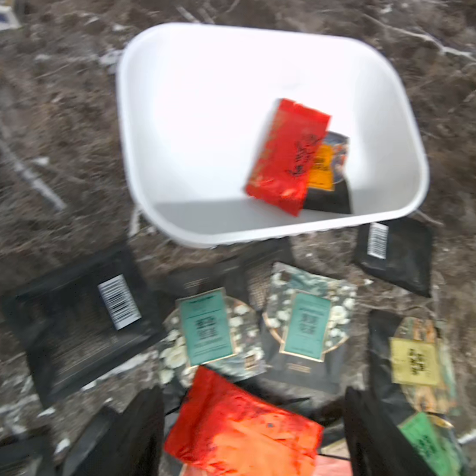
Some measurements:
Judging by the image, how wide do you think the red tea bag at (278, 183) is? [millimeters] 46 mm
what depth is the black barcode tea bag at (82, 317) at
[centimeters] 20.9 cm
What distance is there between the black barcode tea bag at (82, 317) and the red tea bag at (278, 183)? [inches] 7.2 in
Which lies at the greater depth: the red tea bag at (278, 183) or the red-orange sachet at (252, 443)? the red tea bag
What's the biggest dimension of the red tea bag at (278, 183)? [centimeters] 10.1 cm
